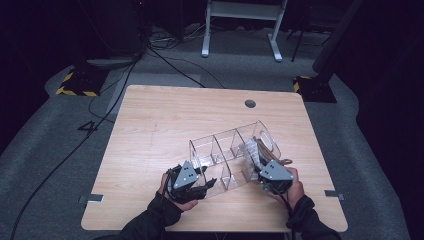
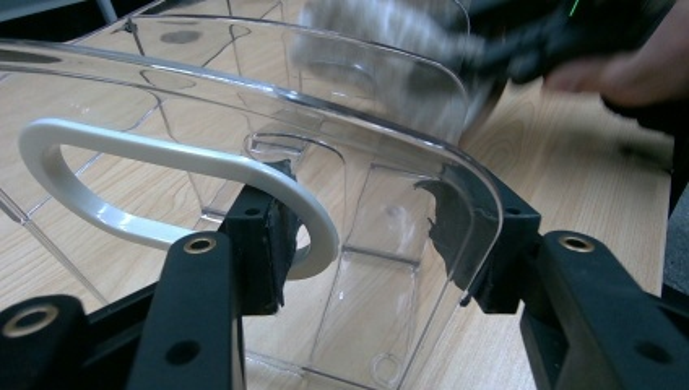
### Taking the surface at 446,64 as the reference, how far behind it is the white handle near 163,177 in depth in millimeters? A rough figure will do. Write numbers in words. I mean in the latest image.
forty millimetres

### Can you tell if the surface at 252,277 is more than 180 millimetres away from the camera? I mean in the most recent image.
no

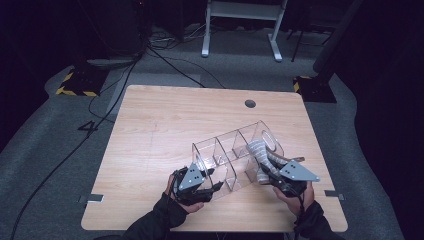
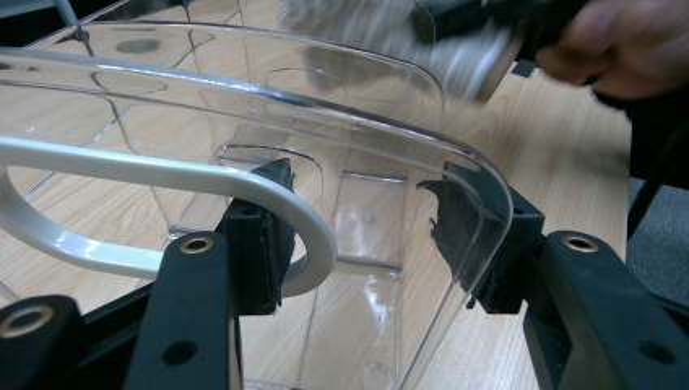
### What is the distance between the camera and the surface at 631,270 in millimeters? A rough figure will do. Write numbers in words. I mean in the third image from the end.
two hundred thirteen millimetres

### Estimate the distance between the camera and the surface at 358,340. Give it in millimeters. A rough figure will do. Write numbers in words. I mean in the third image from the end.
one hundred seventy-seven millimetres

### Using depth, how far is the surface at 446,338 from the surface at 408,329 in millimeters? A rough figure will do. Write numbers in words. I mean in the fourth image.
nineteen millimetres

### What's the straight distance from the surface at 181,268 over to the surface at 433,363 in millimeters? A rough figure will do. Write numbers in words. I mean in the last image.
one hundred forty-six millimetres

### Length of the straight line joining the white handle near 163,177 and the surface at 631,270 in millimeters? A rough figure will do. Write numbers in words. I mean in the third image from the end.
three hundred sixteen millimetres

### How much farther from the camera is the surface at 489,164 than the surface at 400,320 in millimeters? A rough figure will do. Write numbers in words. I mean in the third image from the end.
ninety-one millimetres

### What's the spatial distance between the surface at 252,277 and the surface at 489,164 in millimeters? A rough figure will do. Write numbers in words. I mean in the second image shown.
two hundred forty-one millimetres

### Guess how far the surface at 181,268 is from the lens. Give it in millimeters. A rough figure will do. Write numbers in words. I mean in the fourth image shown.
sixty-six millimetres

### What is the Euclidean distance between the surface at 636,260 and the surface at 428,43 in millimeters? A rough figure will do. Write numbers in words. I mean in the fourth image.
one thousand three hundred twelve millimetres

